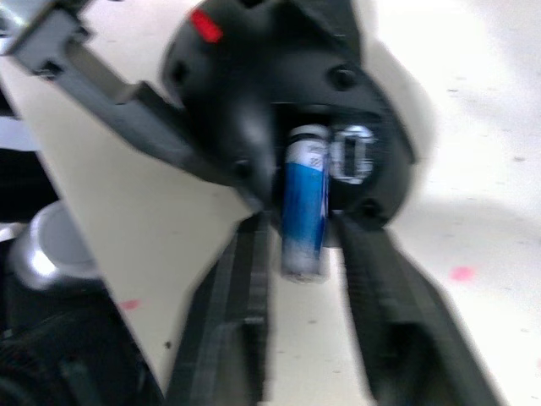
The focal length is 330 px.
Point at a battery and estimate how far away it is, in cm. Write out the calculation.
Position in the image: (303, 211)
Opposite edges: (299, 276), (310, 139)
Apparent size = sqrt((310 - 299)^2 + (276 - 139)^2) = 137 px
Real size: about 4.0 cm
Distance = focal length * real size / apparent size = 330 * 4.0 / 137 = 9.6 cm
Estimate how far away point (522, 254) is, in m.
0.108
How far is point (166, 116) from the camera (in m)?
0.100
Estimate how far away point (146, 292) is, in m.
0.139
